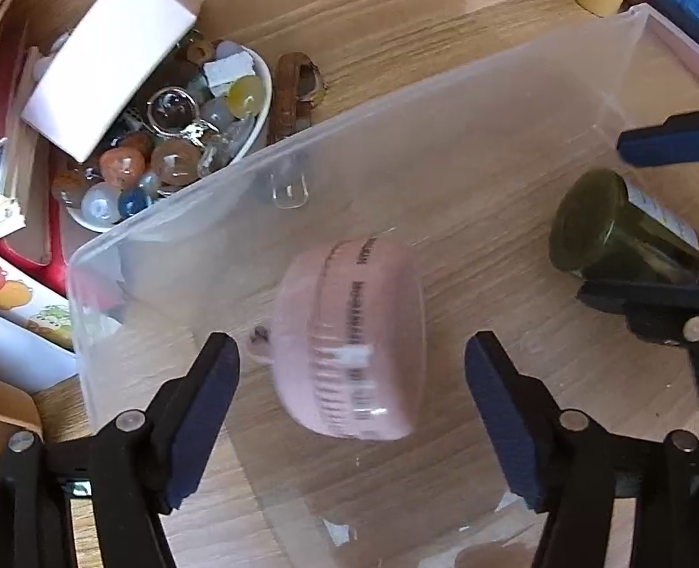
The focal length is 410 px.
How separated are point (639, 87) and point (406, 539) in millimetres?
232

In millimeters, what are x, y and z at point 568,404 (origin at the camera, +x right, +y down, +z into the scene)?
(86, 50, 142)

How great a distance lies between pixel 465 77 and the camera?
0.112 metres

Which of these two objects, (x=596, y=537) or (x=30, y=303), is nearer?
(x=596, y=537)

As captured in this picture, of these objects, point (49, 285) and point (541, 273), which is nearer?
point (49, 285)

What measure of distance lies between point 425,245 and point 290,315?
0.291 feet

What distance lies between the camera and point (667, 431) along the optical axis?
12.8cm

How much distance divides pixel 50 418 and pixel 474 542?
207 millimetres

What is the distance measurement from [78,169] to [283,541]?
0.170m

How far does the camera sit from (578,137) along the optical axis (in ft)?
0.594

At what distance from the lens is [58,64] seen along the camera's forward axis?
0.099 m

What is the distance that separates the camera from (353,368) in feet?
0.318

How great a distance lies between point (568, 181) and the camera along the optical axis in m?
0.175

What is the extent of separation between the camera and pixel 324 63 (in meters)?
0.222

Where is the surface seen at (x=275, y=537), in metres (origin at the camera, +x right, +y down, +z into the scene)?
(-0.029, 0.101, 0.138)

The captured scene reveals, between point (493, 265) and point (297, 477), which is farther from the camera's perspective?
point (493, 265)

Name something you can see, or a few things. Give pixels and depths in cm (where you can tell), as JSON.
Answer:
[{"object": "dark green glass bottle", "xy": [621, 237]}, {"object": "pink round jar", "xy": [354, 337], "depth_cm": 9.7}, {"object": "clear plastic bin", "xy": [194, 217]}, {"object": "pink box", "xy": [114, 57], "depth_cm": 10.6}]

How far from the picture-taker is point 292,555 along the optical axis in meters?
0.135
